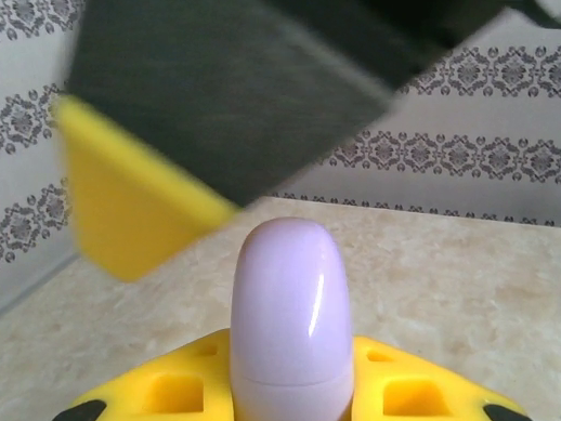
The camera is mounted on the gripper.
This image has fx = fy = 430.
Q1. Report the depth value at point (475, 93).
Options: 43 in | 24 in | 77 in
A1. 24 in

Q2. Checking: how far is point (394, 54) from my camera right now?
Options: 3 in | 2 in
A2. 3 in

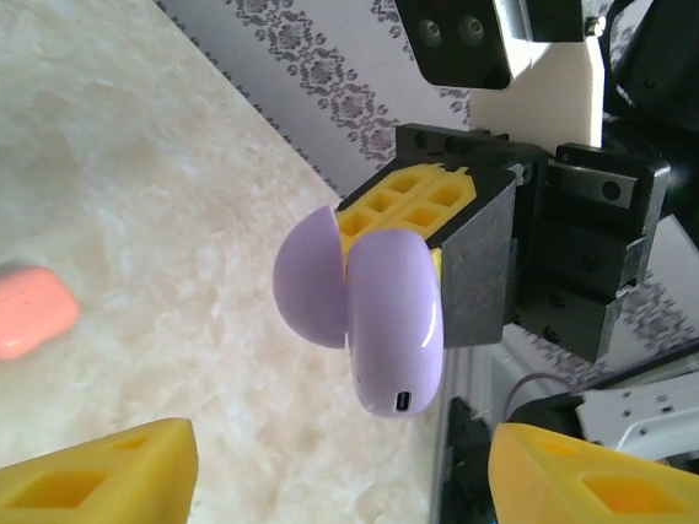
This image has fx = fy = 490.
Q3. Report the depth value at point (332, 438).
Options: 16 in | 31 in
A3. 16 in

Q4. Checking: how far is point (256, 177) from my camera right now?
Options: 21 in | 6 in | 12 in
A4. 21 in

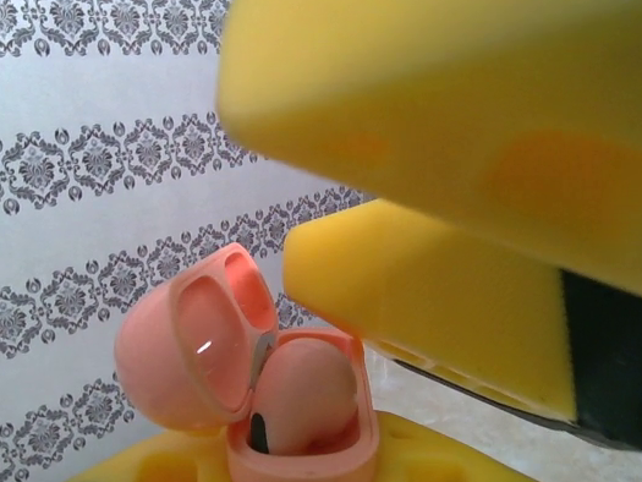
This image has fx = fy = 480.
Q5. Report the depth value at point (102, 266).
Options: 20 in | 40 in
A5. 20 in

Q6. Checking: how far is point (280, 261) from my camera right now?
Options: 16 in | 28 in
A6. 28 in

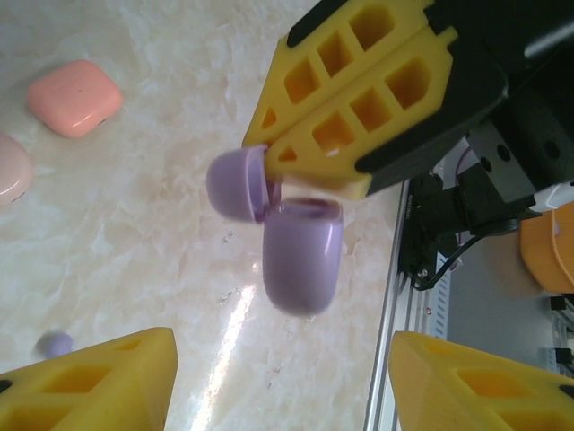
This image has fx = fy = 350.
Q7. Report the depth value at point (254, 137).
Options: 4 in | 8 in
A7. 4 in

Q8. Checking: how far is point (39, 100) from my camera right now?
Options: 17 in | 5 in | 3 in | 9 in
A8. 9 in

